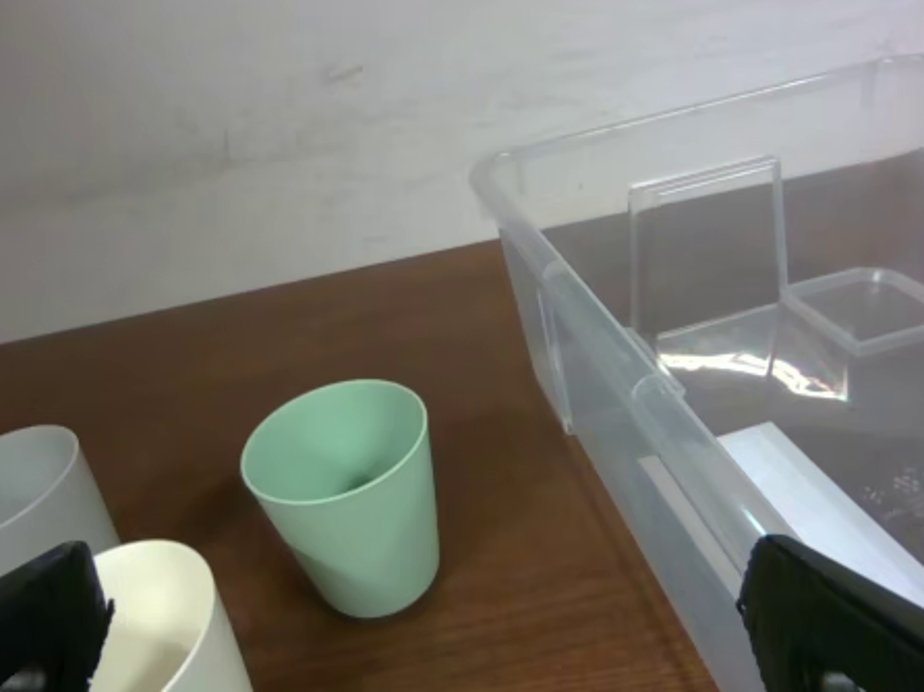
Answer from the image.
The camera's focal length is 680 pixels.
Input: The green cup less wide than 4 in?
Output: yes
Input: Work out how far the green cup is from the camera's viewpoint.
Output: ~12.6 in
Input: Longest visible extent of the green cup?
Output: ~4.0 in
